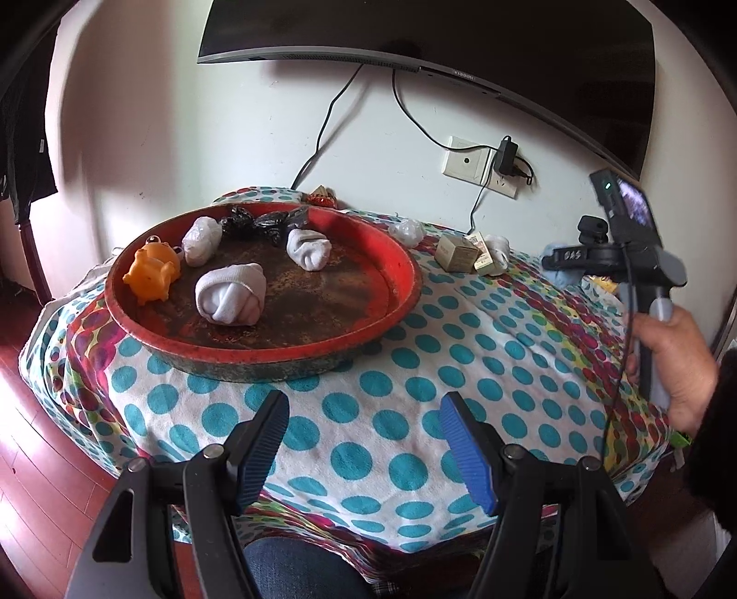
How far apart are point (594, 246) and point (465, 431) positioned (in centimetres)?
21.4

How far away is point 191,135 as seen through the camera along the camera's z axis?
17.87 inches

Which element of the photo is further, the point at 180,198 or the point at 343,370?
the point at 180,198

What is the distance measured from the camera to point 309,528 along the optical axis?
0.267m

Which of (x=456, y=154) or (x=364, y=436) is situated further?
(x=456, y=154)

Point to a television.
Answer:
[438,36]

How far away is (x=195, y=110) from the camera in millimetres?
418

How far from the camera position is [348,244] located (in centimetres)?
39.0

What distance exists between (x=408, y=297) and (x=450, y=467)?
13.7 cm

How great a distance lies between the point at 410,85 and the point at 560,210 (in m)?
0.437

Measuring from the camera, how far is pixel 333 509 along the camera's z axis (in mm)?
165

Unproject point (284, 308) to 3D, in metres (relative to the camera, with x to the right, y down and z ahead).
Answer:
(-0.073, -0.010, 0.253)

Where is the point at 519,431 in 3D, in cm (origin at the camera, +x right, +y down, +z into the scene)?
(12.2, 8.8, 18.4)

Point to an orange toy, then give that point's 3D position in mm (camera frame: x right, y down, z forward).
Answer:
[152, 272], at (-186, -41, 197)

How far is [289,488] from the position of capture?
0.151 meters

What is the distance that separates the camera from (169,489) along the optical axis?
0.187 feet

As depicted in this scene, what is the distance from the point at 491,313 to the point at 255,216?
13.95 inches

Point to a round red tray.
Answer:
(406,276)

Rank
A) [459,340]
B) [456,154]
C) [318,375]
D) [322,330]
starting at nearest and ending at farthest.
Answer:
[318,375]
[322,330]
[459,340]
[456,154]

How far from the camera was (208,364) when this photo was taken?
0.143 meters
